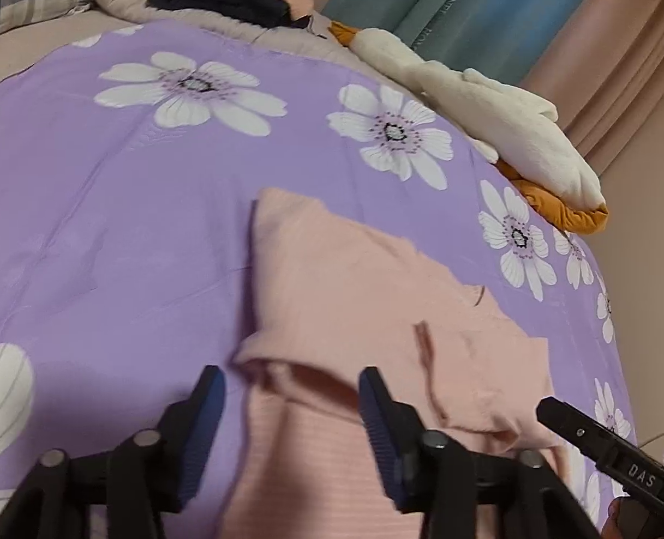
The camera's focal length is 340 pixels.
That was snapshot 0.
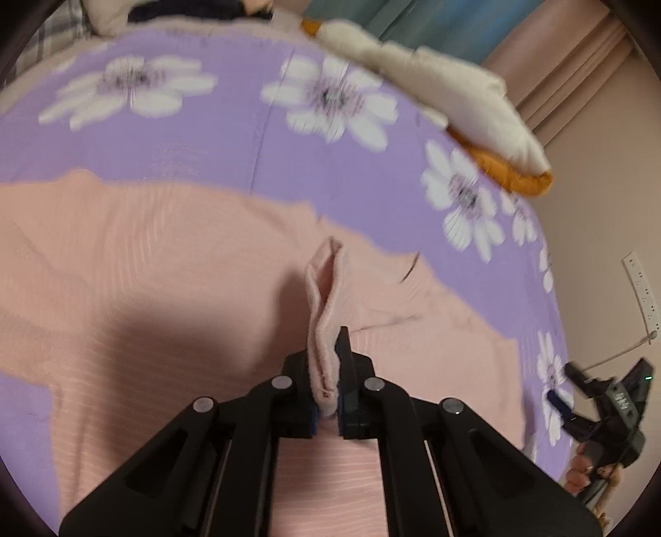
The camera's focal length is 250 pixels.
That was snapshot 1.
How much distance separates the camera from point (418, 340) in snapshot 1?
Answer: Approximately 19.3 cm
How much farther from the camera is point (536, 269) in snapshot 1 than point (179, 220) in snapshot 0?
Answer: 34.6 cm
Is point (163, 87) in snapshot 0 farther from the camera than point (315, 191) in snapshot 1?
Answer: Yes
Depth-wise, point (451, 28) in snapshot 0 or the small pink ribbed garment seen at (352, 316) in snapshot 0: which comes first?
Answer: The small pink ribbed garment seen at (352, 316) in snapshot 0
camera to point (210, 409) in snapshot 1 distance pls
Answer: Approximately 6.3 cm
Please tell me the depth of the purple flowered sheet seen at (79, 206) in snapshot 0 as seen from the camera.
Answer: Approximately 16.8 cm
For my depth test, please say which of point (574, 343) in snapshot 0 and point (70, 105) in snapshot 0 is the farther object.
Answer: Point (574, 343) in snapshot 0
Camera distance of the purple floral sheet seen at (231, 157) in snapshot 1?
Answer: Approximately 20.3 cm
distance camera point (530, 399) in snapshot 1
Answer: Approximately 26.5 cm
